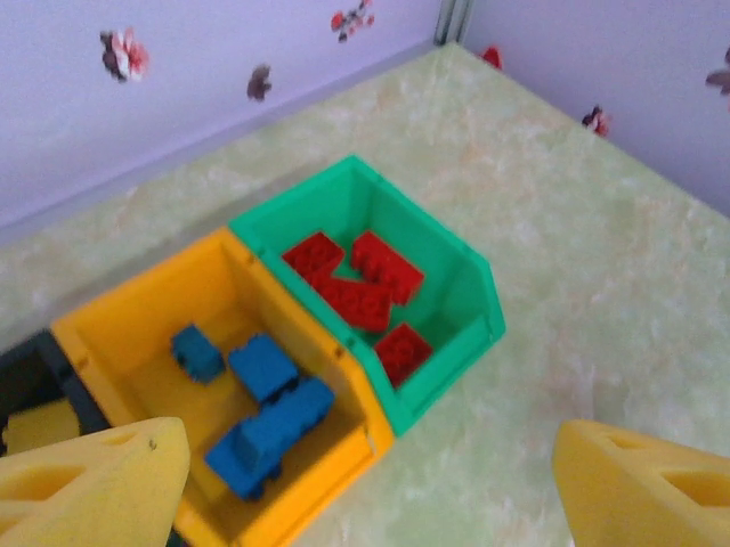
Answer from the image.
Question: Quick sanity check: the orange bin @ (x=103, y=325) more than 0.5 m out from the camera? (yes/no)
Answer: No

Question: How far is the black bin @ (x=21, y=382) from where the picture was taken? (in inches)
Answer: About 10.2 in.

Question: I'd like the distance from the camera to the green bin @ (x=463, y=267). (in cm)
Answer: The depth is 32.6 cm.

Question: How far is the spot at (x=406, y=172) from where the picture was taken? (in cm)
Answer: The camera is 46.9 cm from the spot at (x=406, y=172).

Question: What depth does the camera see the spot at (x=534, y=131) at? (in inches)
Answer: Roughly 20.9 in.

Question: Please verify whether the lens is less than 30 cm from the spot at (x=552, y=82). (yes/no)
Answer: No

